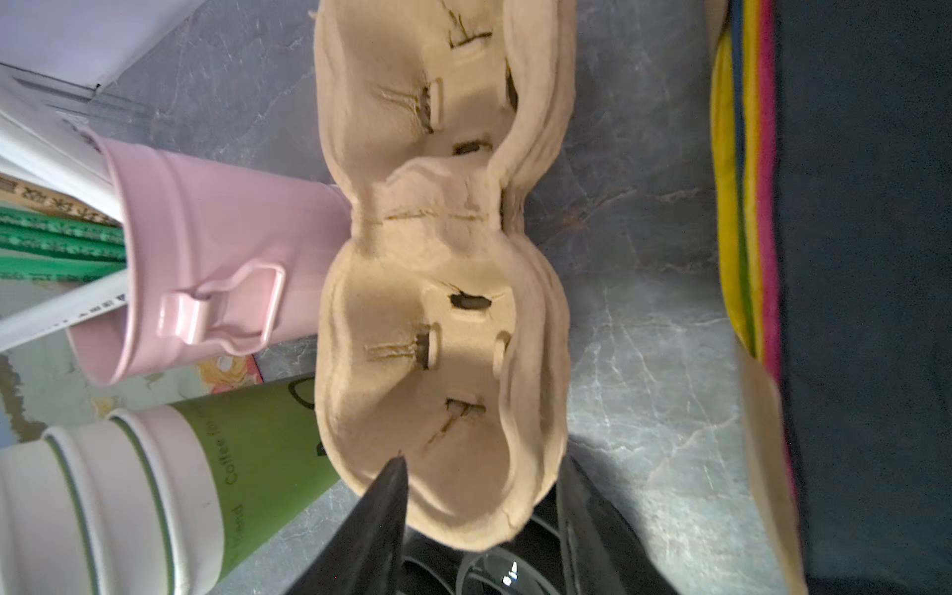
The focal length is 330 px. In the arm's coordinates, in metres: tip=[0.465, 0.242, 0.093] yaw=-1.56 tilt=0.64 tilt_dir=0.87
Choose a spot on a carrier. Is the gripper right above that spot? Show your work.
Carrier: at (438, 258)
Going straight down, the gripper lands at: (558, 387)
Gap right in the picture ≈ -0.027 m
Gap up in the picture ≈ 0.058 m
Picture right, in the arm's axes = (cos(yaw), sin(yaw)) = (cos(-1.56), sin(-1.56)) = (0.011, -1.000)
Picture up, in the arm's axes = (-sin(yaw), cos(yaw)) = (1.000, 0.011)
Move = gap right * picture right + gap up * picture up = -0.027 * (0.011, -1.000) + 0.058 * (1.000, 0.011) = (0.058, 0.028) m
New position = tip + move = (0.465, 0.242) + (0.058, 0.028) = (0.523, 0.270) m
Length of the move = sqrt(0.058^2 + 0.028^2) = 0.064 m
Lined up (within 0.02 m)? 0.064 >= 0.02, so no
